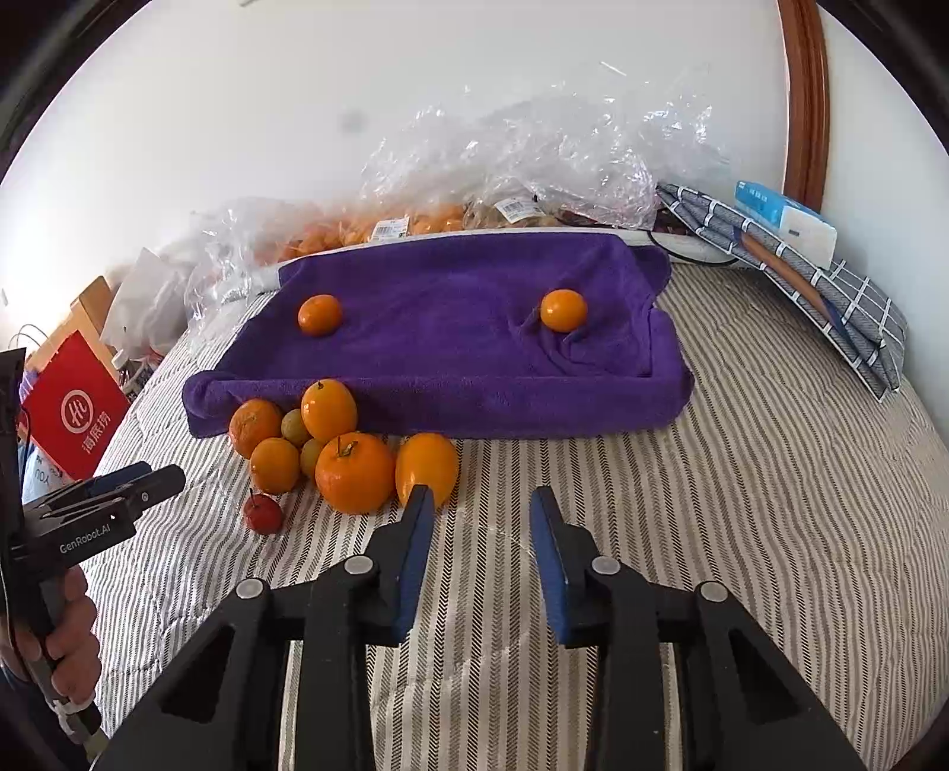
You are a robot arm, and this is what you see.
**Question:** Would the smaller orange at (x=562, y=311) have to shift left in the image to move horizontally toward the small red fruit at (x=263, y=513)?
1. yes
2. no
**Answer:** 1

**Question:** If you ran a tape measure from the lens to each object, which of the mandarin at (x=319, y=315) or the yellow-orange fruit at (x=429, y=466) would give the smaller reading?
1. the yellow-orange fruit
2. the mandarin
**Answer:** 1

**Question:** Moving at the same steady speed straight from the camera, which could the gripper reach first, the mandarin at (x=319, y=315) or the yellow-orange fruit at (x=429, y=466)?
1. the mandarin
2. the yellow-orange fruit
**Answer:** 2

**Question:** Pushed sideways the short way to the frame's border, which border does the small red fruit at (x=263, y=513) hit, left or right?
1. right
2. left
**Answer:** 2

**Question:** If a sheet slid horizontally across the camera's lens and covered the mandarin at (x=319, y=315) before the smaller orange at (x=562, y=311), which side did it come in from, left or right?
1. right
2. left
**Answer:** 2

